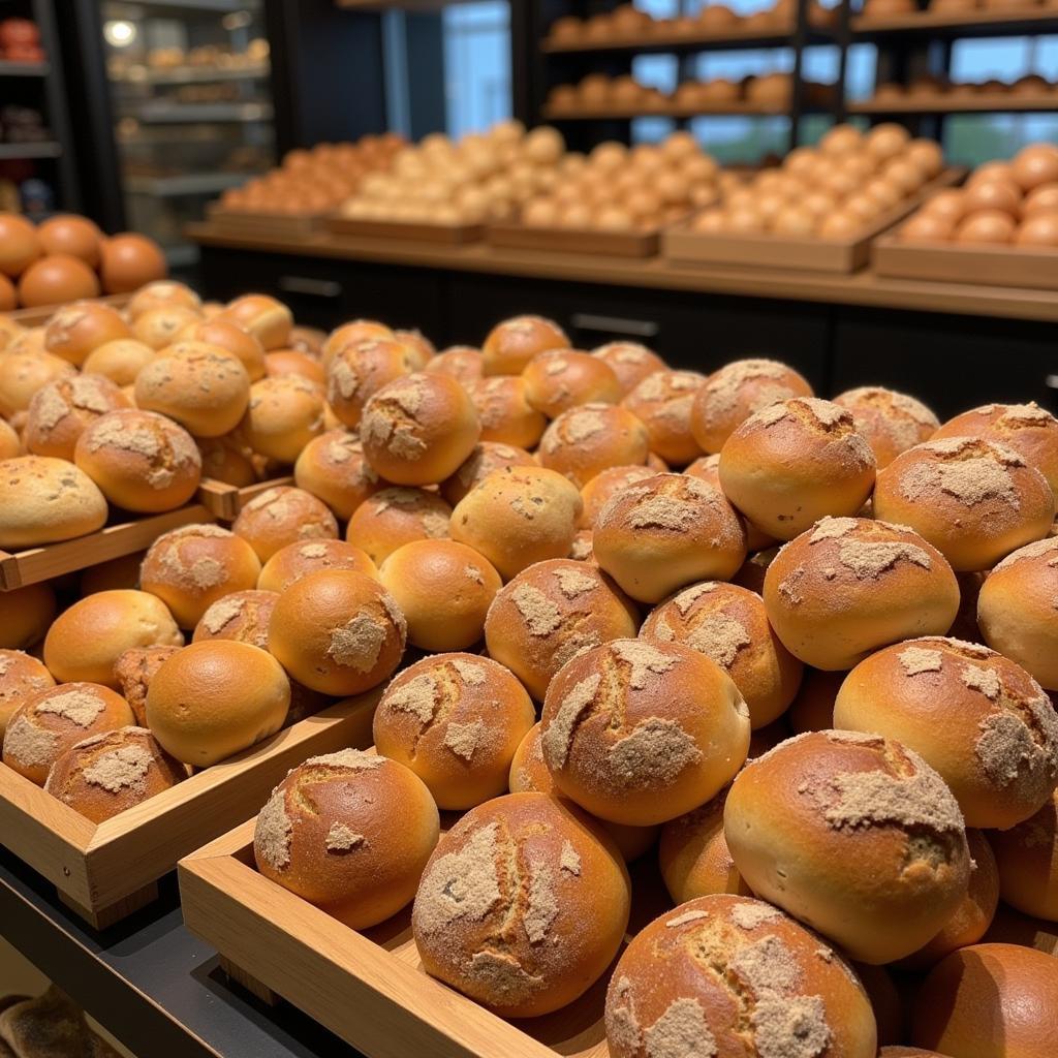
The seeded bread roll near [850, 841]: less than 40 centimetres from camera?
[A] No [B] Yes
-> A
What's the range from the camera to point [885, 811]?
[A] 17 centimetres [B] 61 centimetres [C] 32 centimetres [D] 9 centimetres
-> B
Guess how far point [246, 862] is from the lens.
[A] 156 centimetres [B] 75 centimetres [C] 325 centimetres [D] 36 centimetres
-> B
Is point [838, 569] at less than 50 centimetres from the camera?
[A] No [B] Yes
-> A
What's the range from the camera to point [634, 511]?
[A] 155 centimetres [B] 21 centimetres [C] 80 centimetres [D] 41 centimetres
-> C
how far between the seeded bread roll near [850, 841] and point [246, 862]
[A] 30 centimetres [B] 126 centimetres [C] 15 centimetres [D] 62 centimetres
-> A
